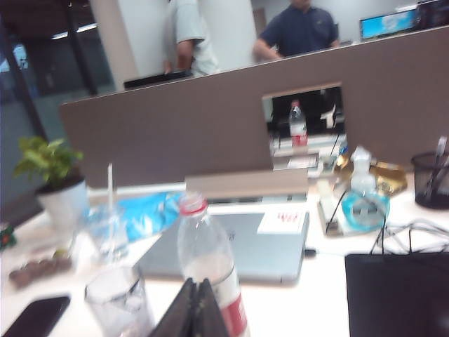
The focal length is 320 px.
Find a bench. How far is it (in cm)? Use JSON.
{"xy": [309, 302], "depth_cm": 47.4}
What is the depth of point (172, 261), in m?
0.612
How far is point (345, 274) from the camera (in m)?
0.510
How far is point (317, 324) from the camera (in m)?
0.434
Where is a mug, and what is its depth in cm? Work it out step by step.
Location: (120, 302)
Endpoints: (91, 311), (146, 297)
Size in the image = sqrt((146 - 91)^2 + (311 - 297)^2) = 57 px
Real size ≈ 7.1 cm
Distance = focal length * real size / size in the image = 320 * 7.1 / 57 = 39.9 cm
